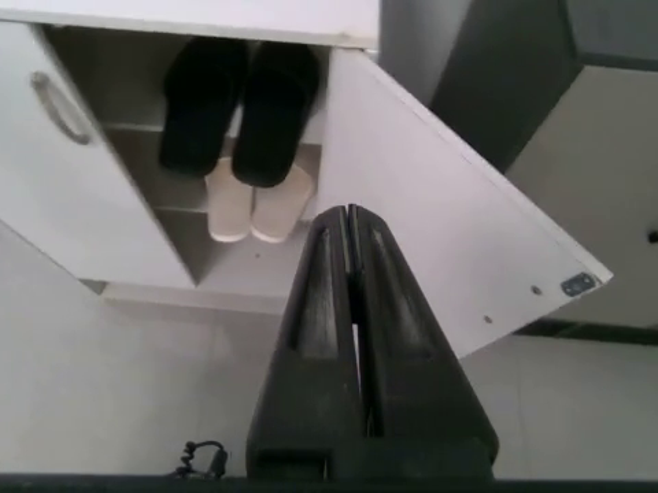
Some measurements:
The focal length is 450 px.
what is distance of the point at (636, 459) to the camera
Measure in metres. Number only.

1.147

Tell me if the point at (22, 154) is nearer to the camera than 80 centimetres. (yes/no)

yes

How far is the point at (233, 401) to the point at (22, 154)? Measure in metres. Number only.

0.805

